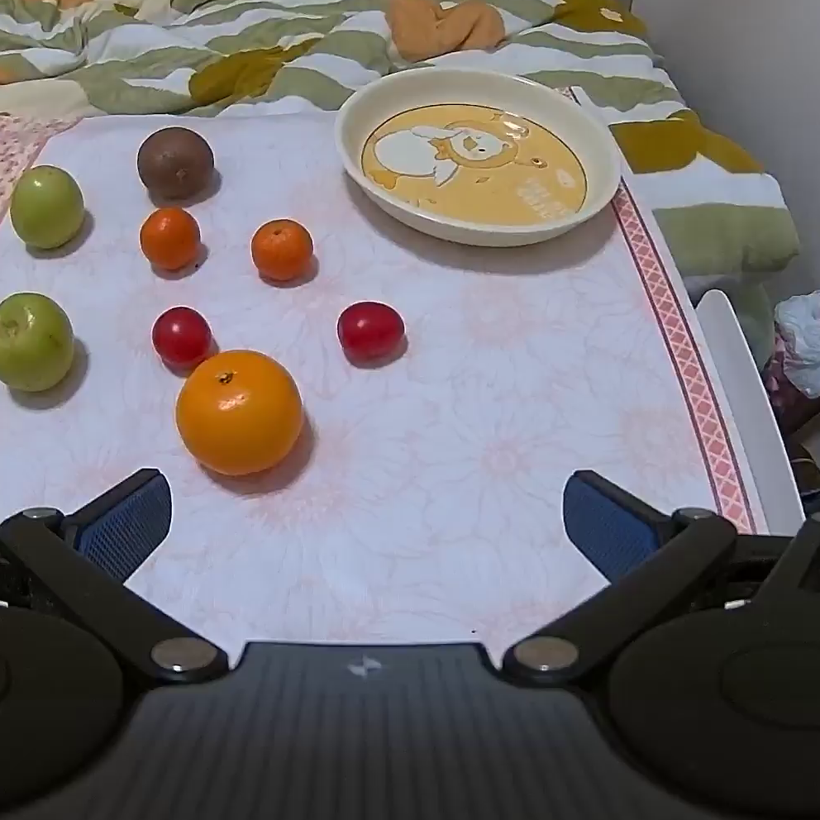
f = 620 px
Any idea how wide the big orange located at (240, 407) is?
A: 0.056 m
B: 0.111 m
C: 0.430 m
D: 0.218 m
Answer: A: 0.056 m
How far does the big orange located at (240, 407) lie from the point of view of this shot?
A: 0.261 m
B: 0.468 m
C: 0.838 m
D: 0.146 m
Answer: A: 0.261 m
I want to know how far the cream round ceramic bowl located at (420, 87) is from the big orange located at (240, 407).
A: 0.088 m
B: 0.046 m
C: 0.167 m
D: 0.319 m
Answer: D: 0.319 m
